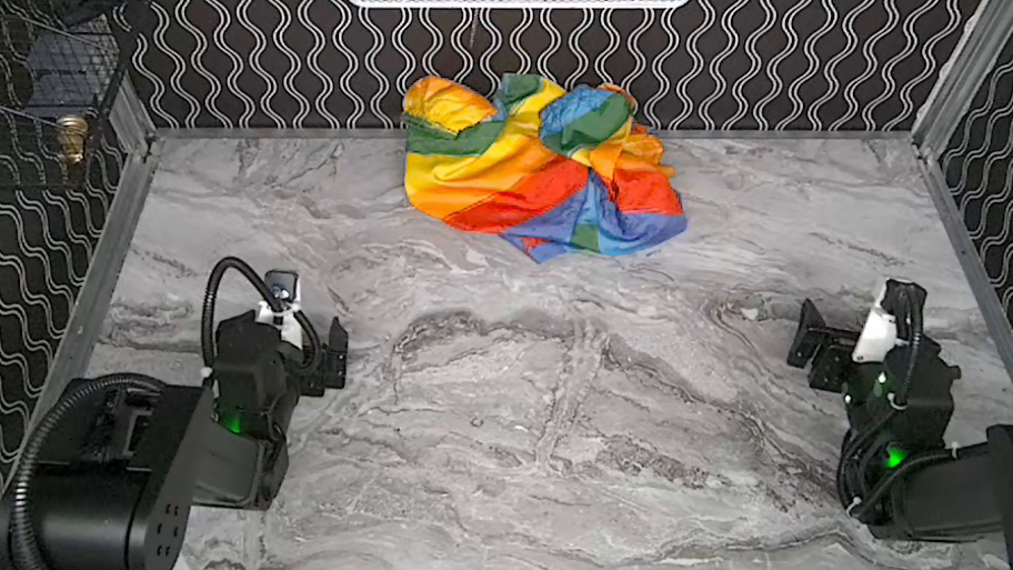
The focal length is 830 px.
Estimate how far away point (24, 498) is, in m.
0.461
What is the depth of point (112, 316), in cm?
103.1
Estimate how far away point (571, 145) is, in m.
1.125
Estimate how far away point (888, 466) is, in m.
0.728
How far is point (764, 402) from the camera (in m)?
0.955
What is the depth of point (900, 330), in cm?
90.3
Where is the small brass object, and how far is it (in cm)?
(72, 128), 82.9 cm
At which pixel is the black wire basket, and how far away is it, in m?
(9, 88), 0.941 m
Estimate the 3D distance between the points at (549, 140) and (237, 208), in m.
0.439
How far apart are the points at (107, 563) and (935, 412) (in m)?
0.631
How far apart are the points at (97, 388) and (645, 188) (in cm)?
69.7
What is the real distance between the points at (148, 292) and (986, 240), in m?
1.119
